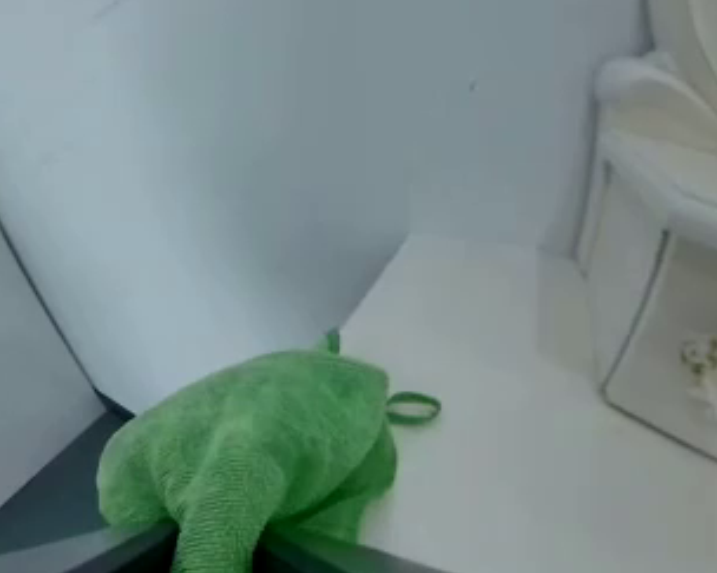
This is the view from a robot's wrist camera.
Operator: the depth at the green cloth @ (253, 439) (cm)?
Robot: 9.6 cm.
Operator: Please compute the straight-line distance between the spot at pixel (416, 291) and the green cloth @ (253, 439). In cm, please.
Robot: 15.7 cm.
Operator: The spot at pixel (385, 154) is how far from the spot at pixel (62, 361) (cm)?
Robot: 115.5 cm.
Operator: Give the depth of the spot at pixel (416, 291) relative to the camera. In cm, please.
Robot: 23.3 cm.
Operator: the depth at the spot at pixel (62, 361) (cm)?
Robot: 85.0 cm.
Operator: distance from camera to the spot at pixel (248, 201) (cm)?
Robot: 34.3 cm.
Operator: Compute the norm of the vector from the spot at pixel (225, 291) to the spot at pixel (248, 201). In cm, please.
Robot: 13.6 cm.
